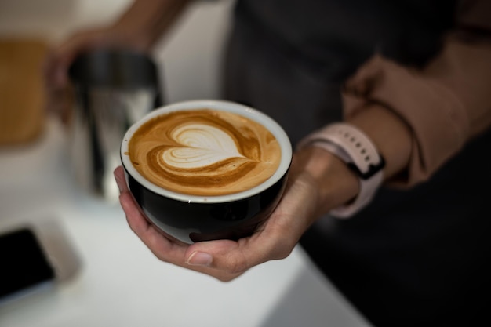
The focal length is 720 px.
width of the black ceramic cup at pixel (x=209, y=208), in cm?
8.9 cm
I need to know which is nearer the camera, the black ceramic cup at pixel (x=209, y=208) or the white inner rim of cup at pixel (x=220, y=107).
the black ceramic cup
The white inner rim of cup at pixel (x=220, y=107) — real length, in cm?
10.8 cm
What depth does the camera see the stainless steel milk pitcher at pixel (x=107, y=112) at, in cm?
56.7 cm
